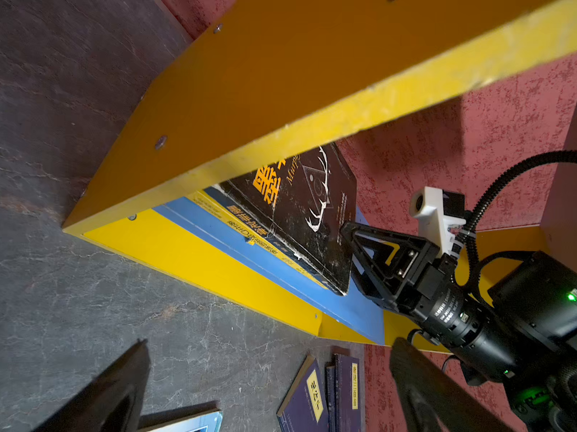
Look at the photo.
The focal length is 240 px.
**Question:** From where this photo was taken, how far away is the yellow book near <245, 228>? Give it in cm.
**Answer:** 17.2 cm

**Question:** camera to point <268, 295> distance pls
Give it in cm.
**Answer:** 41.1 cm

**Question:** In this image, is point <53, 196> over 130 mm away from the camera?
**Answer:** yep

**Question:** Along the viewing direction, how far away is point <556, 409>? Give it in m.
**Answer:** 0.214 m

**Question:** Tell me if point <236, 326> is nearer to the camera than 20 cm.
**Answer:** nope

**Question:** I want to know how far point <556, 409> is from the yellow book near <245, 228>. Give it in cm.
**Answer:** 28.5 cm

